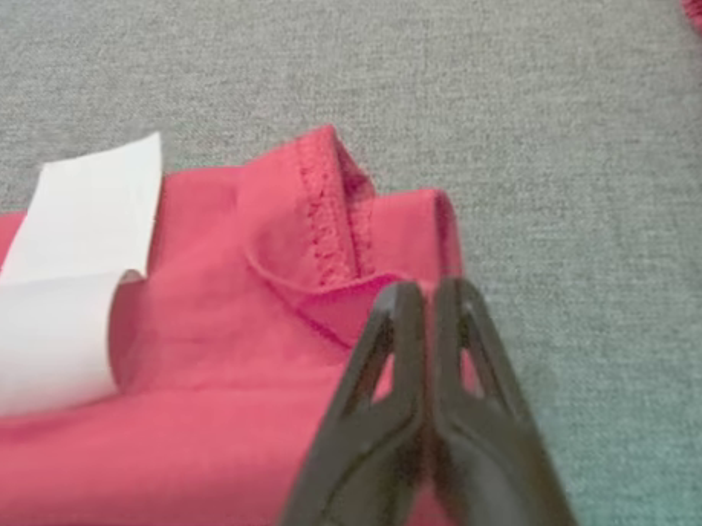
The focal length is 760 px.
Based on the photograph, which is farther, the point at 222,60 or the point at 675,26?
the point at 222,60

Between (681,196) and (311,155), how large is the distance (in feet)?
0.25

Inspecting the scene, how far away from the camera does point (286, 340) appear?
12.9 cm

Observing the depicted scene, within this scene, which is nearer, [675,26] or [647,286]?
[647,286]

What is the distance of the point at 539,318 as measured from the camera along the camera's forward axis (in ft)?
0.47

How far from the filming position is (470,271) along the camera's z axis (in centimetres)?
15.2

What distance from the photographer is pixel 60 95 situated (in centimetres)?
21.2

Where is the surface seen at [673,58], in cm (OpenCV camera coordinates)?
(7.7, -4.9, 17.3)

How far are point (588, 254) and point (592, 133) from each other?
1.29 inches

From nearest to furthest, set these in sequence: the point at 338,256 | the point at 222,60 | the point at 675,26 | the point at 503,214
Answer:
the point at 338,256, the point at 503,214, the point at 675,26, the point at 222,60

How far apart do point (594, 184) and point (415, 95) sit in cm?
5.1

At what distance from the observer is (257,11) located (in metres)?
0.22

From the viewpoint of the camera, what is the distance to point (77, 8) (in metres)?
0.24

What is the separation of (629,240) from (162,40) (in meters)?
0.14

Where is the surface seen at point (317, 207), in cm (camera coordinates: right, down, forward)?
(-0.6, -1.0, 13.6)

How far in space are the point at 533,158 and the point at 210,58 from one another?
0.10 m

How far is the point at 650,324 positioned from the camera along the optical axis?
0.14 metres

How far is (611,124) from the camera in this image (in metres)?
0.17

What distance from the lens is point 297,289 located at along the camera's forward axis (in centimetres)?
12.9

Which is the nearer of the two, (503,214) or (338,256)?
(338,256)

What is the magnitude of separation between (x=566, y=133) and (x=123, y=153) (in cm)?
10.2

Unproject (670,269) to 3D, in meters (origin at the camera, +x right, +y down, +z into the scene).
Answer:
(0.063, 0.001, 0.143)

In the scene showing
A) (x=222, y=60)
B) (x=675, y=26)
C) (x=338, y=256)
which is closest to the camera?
(x=338, y=256)
